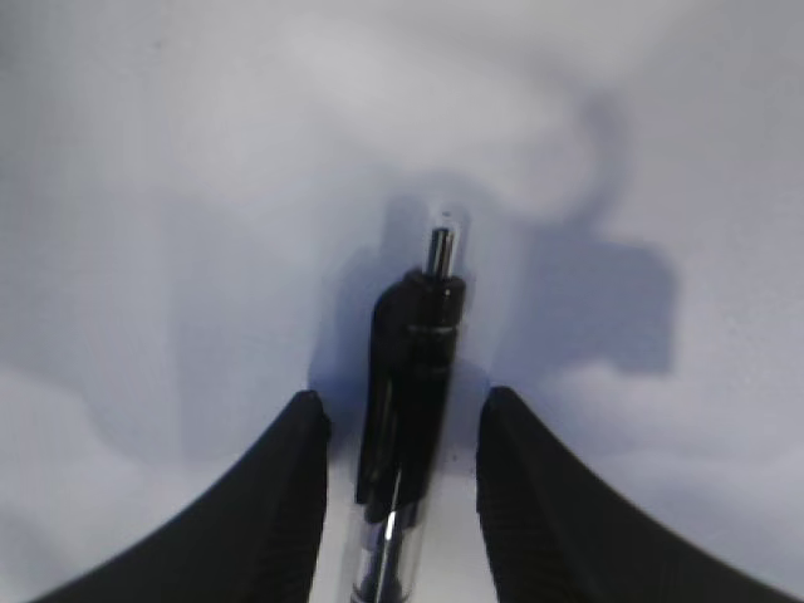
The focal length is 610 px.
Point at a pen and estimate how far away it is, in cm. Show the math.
Location: (417, 313)
Edges: (367, 408), (441, 421)
Apparent span = sqrt((441 - 367)**2 + (421 - 408)**2) = 75 px
Physical span ~ 1.4 cm
Depth = focal length * physical span / apparent span = 610 * 1.4 / 75 = 11.4 cm
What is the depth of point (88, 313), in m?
0.121
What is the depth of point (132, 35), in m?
0.108
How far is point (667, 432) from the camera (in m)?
0.121
